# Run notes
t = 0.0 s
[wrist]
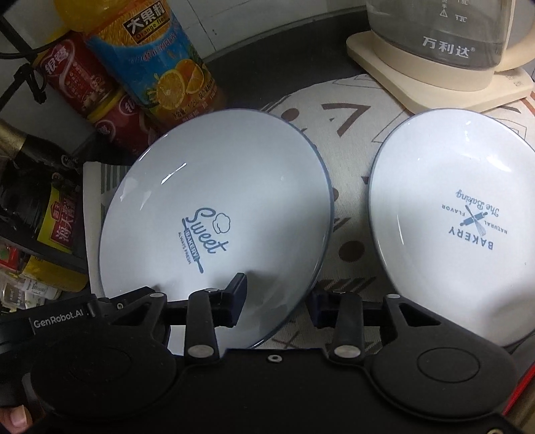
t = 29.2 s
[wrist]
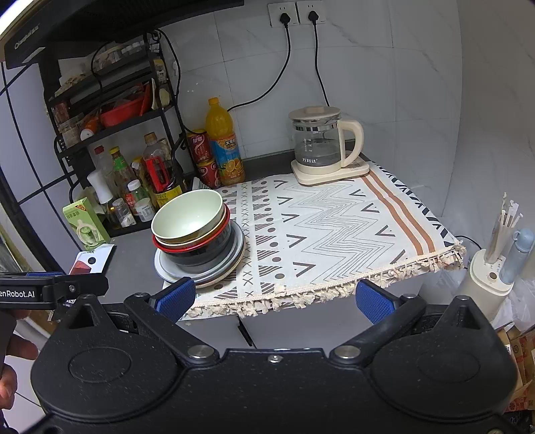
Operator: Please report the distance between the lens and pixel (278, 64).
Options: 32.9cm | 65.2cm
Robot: 65.2cm
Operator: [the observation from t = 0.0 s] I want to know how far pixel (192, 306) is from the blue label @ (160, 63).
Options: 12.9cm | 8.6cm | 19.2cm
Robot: 19.2cm
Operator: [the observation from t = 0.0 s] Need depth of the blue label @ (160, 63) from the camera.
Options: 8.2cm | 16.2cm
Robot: 16.2cm
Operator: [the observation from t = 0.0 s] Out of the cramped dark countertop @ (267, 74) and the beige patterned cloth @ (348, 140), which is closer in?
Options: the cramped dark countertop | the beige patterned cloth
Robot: the beige patterned cloth
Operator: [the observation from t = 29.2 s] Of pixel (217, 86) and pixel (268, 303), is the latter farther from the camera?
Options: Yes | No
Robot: No
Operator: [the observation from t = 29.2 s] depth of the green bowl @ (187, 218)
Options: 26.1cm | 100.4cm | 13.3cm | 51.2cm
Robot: 51.2cm
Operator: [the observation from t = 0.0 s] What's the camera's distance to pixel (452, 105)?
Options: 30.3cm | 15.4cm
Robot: 15.4cm
